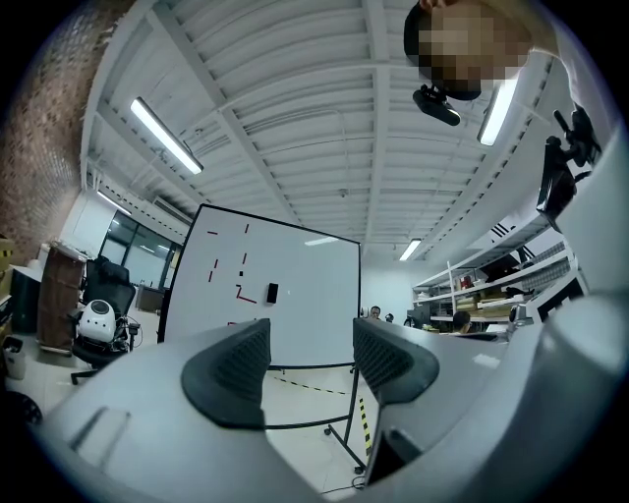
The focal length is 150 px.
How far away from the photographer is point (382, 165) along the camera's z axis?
1536mm

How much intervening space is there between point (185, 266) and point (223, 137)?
1731 millimetres

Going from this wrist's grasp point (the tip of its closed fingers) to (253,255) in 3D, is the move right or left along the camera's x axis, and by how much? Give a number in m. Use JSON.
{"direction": "left", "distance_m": 0.373}

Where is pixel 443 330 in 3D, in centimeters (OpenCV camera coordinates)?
(344.8, 215.6, 289.6)

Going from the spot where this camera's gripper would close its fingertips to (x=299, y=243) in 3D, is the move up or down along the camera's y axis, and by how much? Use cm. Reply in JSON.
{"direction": "up", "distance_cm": 9.7}

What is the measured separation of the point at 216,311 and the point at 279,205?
6.917 ft

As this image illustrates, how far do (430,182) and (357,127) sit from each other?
4.595 feet

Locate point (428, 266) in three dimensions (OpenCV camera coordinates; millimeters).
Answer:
(3663, 549, 4067)

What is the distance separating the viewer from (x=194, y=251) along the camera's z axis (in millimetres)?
734

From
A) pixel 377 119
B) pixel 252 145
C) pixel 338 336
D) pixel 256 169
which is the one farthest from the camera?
pixel 256 169

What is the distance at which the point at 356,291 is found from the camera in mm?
1026

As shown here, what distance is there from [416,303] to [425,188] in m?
3.112

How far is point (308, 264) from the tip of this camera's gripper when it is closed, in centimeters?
85.3

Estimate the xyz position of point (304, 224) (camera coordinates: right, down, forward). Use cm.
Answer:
(-22.9, -59.5, 344.8)

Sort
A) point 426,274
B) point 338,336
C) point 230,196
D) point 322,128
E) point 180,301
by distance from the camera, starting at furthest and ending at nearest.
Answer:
point 426,274 > point 230,196 > point 322,128 > point 338,336 > point 180,301

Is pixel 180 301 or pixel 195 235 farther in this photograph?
pixel 195 235

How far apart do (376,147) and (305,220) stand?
2182mm

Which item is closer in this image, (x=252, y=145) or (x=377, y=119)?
(x=377, y=119)

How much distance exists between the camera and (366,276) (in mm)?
4011

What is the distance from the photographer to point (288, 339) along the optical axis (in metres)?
0.772

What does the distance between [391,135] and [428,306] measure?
2.800m

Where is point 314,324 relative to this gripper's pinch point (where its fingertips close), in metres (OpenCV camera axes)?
(-0.007, 0.407, 0.740)

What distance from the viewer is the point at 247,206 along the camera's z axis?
288.7 cm

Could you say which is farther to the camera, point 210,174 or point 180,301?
point 210,174

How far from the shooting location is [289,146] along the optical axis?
1.597 m

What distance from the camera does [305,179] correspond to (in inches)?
83.37

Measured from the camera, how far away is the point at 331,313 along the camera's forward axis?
91.0 centimetres
